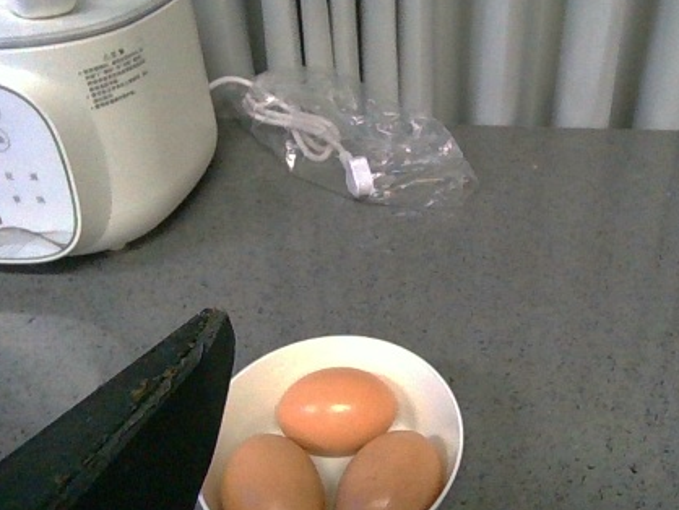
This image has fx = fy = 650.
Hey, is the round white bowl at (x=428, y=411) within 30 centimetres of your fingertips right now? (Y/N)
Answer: Y
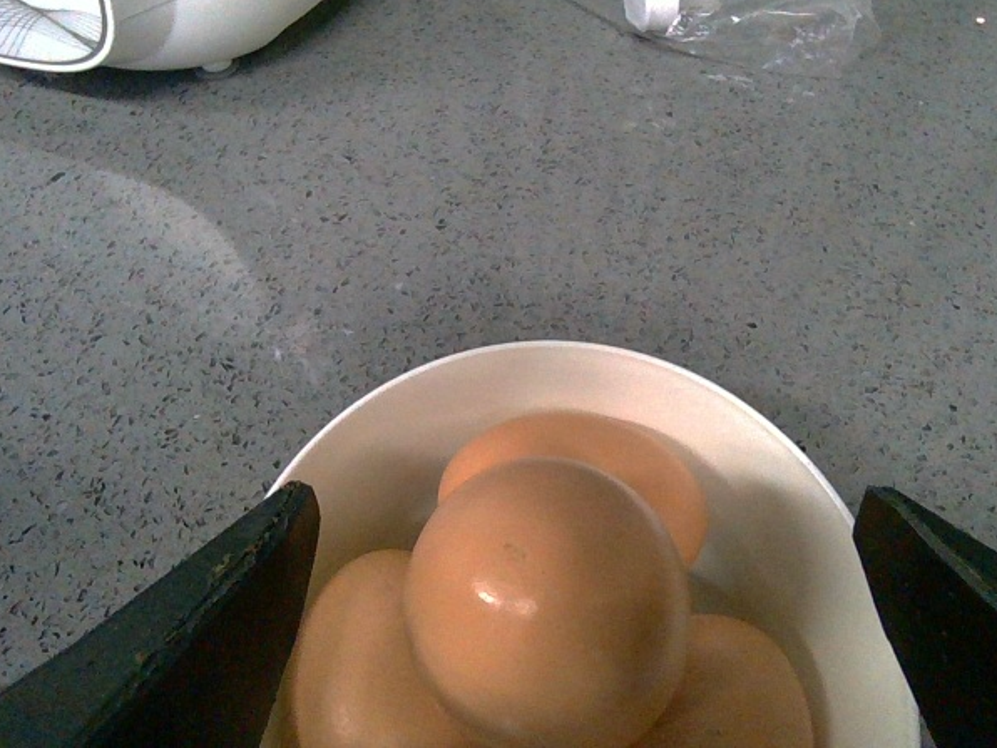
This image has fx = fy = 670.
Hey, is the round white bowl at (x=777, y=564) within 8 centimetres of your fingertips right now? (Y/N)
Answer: Y
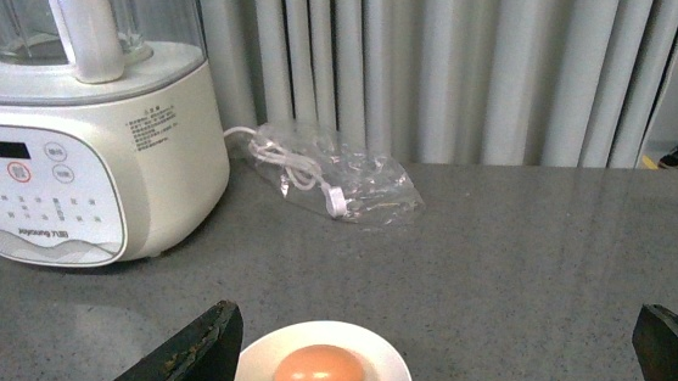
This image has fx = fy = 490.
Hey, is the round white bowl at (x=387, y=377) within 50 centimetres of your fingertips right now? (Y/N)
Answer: Y
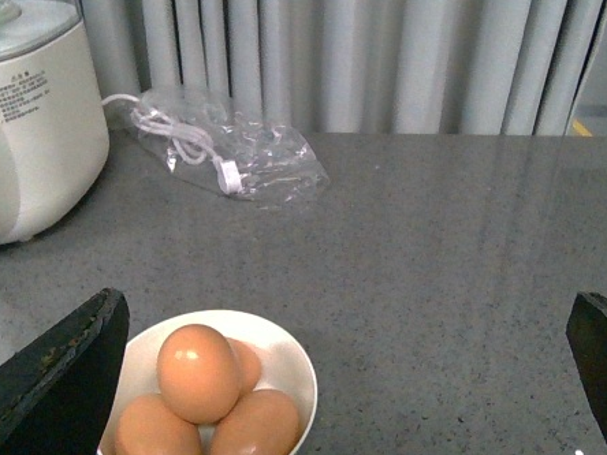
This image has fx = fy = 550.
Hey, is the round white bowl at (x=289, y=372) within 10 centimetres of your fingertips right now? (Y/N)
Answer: N
